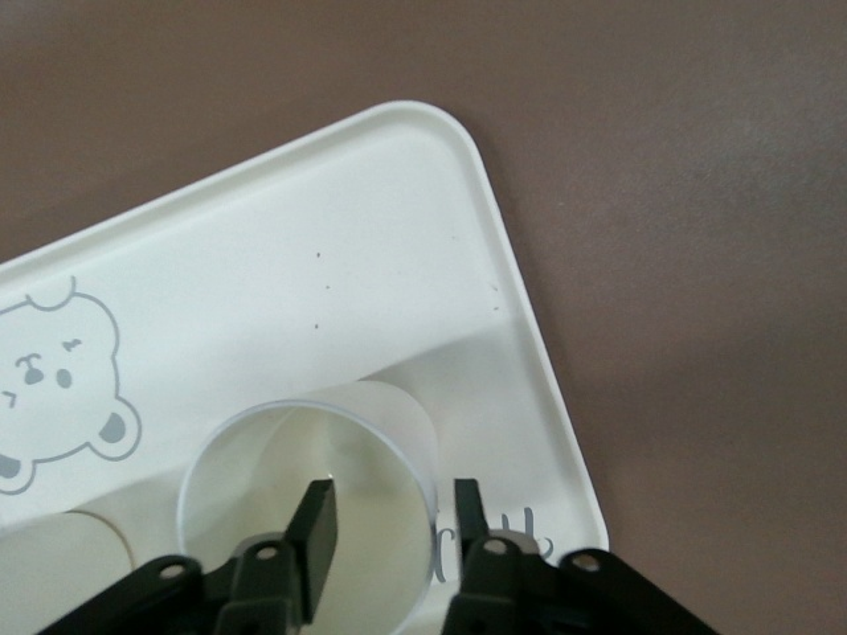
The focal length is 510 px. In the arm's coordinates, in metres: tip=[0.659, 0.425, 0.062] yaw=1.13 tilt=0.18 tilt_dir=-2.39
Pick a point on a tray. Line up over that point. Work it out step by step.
Tray: at (346, 257)
Where the gripper would land: (425, 447)
Gap right in the picture ~ -0.032 m
Gap up in the picture ~ 0.084 m
Picture right, in the arm's axes = (cos(yaw), sin(yaw)) = (cos(1.13), sin(1.13)) = (0.427, 0.904)
Picture up, in the arm's axes = (-sin(yaw), cos(yaw)) = (-0.904, 0.427)
Move = gap right * picture right + gap up * picture up = -0.032 * (0.427, 0.904) + 0.084 * (-0.904, 0.427) = (-0.090, 0.007) m
Goal = tip + move = (0.659, 0.425) + (-0.090, 0.007) = (0.569, 0.432) m
Length of the move = sqrt((-0.090)**2 + 0.007**2) = 0.090 m
Lined up to begin with (within 0.02 m)? 0.090 >= 0.02, so no
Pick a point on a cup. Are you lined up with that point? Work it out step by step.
Cup: at (375, 574)
Where the gripper would land: (425, 447)
Gap right in the picture ~ -0.007 m
Gap up in the picture ~ -0.027 m
Picture right, in the arm's axes = (cos(yaw), sin(yaw)) = (cos(1.13), sin(1.13)) = (0.427, 0.904)
Picture up, in the arm's axes = (-sin(yaw), cos(yaw)) = (-0.904, 0.427)
Move = gap right * picture right + gap up * picture up = -0.007 * (0.427, 0.904) + (-0.027) * (-0.904, 0.427) = (0.021, -0.018) m
Goal = tip + move = (0.659, 0.425) + (0.021, -0.018) = (0.680, 0.407) m
Length of the move = sqrt(0.021**2 + (-0.018)**2) = 0.028 m
Lined up (within 0.02 m)? 0.028 >= 0.02, so no
